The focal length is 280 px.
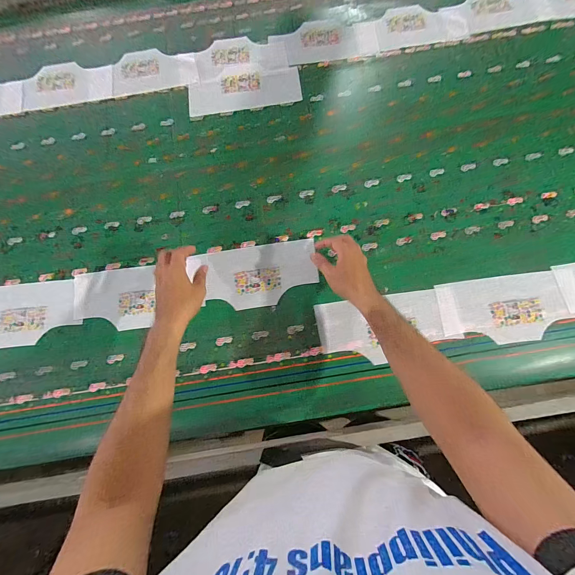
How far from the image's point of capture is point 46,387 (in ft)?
1.905

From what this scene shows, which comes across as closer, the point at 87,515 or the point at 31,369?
the point at 87,515

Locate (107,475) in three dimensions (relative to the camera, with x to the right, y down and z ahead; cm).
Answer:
(-20.9, 21.8, 32.0)

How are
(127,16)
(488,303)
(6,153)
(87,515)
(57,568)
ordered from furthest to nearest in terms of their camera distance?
(127,16), (6,153), (488,303), (87,515), (57,568)

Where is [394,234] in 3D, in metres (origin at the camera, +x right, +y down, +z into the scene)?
(0.239, -0.118, 0.620)

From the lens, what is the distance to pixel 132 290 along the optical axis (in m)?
0.608

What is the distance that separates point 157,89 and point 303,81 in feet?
1.280

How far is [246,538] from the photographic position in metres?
0.285

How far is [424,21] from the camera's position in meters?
0.765

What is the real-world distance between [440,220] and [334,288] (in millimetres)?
332

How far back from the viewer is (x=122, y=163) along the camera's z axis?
685 millimetres

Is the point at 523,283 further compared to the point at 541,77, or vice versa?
the point at 541,77

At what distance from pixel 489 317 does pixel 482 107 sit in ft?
1.742

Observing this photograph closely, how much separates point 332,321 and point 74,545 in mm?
470

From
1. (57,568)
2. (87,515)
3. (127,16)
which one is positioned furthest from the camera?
(127,16)

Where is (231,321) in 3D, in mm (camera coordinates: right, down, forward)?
(-119, 72, 588)

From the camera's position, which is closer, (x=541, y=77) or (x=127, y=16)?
(x=541, y=77)

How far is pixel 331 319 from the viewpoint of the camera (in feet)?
1.904

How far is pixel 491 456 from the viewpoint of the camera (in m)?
0.299

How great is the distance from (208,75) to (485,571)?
100.1cm

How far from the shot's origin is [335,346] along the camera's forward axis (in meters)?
0.570

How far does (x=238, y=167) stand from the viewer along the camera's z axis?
0.670 metres

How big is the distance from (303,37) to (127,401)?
95.7cm
